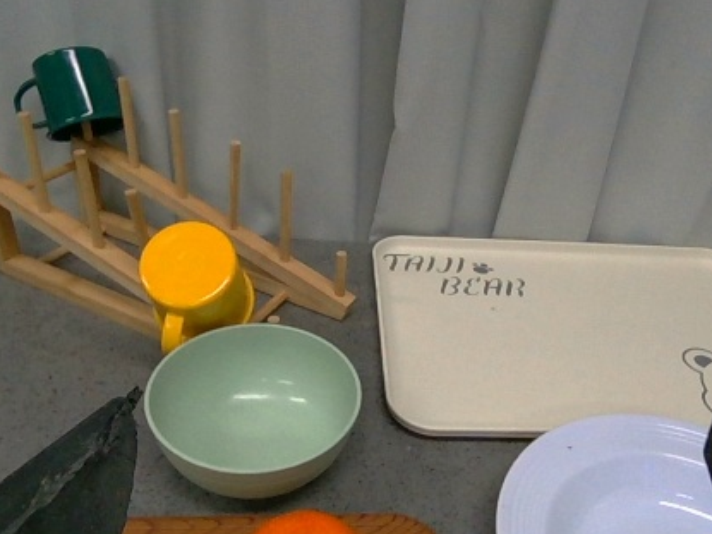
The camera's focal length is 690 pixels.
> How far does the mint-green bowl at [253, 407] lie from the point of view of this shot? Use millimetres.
489
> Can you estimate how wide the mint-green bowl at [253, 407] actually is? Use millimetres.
133
